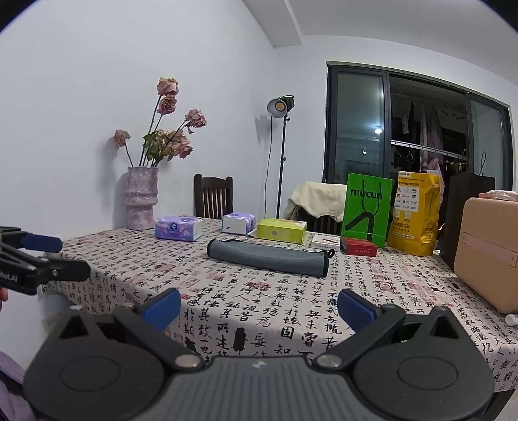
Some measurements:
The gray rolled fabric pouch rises 1.6 in from the table.
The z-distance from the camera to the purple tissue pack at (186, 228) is 28.2 in.
